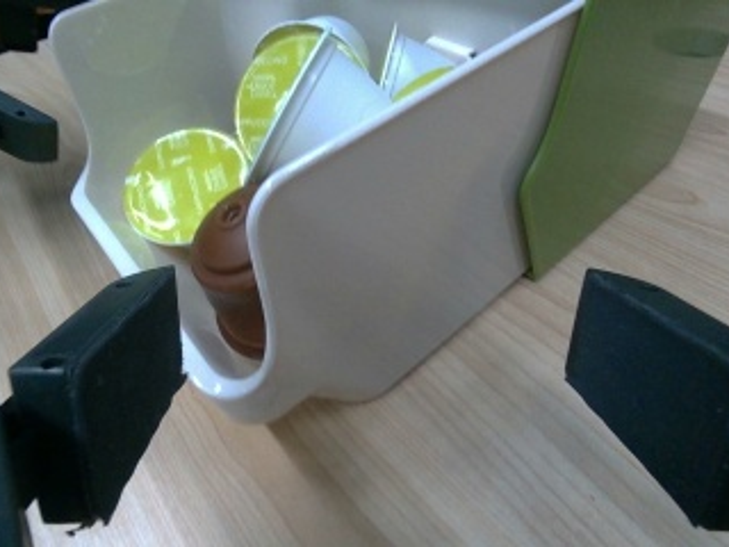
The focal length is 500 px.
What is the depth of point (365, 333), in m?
0.14
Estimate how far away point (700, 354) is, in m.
0.07
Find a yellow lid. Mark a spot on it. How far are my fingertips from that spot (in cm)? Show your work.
Where the fingertips would meet: pixel (364, 302), depth ≈ 11.2 cm
Yellow lid: pixel (190, 169), depth ≈ 19.9 cm
Ahead = object depth - fingertip depth = 19.9 - 11.2 = 8.7 cm
Right of the fingertips ≈ -6.3 cm
Down from the fingertips ≈ -4.8 cm
Distance = √(ahead² + right² + down²) = √(8.7² + (-6.3)² + (-4.8)²) = 11.8 cm
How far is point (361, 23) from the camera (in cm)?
22.3
